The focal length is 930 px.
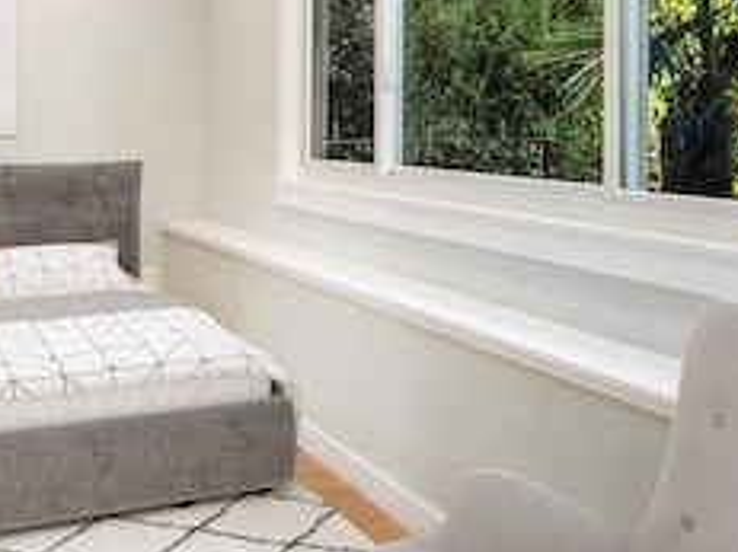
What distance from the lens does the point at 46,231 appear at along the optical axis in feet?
14.3

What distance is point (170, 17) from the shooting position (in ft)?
15.1

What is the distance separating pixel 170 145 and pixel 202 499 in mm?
2173

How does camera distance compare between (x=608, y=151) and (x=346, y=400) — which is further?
(x=346, y=400)

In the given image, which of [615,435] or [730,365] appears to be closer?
[730,365]

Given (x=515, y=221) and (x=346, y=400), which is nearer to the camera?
(x=515, y=221)

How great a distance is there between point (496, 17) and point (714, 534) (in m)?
1.71

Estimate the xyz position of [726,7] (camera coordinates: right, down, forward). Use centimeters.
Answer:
(82, -64, 225)

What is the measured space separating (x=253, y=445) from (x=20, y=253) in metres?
1.58

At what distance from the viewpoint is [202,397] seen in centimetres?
305

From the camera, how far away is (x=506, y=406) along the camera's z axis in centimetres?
259

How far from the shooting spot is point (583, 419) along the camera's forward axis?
237cm

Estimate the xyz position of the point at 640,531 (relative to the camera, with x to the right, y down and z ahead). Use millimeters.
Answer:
(492, 461, 1984)

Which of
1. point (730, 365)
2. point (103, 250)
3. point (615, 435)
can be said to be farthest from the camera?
point (103, 250)

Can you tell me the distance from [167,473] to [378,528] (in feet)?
2.18

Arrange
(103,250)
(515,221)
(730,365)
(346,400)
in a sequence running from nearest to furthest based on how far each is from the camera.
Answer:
(730,365), (515,221), (346,400), (103,250)

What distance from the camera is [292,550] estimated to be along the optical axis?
286 centimetres

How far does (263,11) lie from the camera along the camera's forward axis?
4.09 metres

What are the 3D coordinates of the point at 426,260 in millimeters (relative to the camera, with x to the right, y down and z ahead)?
(168, -71, 3116)

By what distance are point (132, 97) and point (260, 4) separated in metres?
0.91

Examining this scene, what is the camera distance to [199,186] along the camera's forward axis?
15.8ft

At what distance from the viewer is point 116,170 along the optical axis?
450cm

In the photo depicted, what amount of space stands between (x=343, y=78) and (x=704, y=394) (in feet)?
7.45
